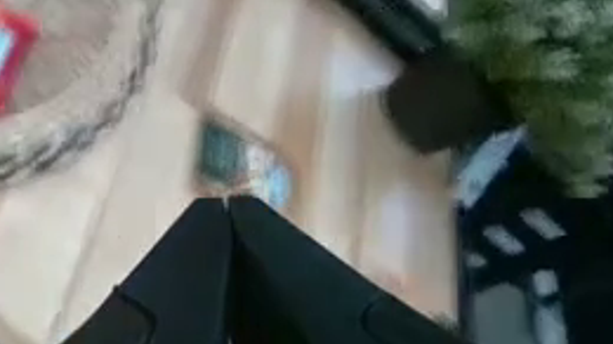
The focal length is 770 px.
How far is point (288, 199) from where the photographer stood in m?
0.476

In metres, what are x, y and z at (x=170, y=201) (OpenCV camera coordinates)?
(-0.072, 0.016, 0.401)

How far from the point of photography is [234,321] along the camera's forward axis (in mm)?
92

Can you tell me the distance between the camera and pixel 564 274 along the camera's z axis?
852mm

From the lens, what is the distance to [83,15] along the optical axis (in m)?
0.406

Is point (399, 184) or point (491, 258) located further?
point (491, 258)

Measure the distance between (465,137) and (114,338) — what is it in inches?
22.29

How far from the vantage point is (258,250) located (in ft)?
0.287

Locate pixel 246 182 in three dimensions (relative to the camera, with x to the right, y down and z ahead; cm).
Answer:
(-3.6, 0.6, 45.0)

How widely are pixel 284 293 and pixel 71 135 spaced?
309 mm

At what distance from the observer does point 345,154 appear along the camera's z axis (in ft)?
1.798

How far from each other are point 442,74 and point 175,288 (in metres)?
0.524

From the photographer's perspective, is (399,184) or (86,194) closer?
(86,194)

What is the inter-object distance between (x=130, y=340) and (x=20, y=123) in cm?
30.3

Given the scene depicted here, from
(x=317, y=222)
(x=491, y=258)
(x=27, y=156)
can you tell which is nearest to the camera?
(x=27, y=156)

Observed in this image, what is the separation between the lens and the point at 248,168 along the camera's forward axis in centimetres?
45.7

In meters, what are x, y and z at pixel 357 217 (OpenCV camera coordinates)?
(0.031, 0.029, 0.525)

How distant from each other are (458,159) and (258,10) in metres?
0.220

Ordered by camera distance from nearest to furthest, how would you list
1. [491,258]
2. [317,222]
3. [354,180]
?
[317,222] < [354,180] < [491,258]

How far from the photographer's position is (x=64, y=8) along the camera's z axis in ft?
1.304

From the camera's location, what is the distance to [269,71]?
1.711 feet

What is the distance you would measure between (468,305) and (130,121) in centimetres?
29.6

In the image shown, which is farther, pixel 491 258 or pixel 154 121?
pixel 491 258
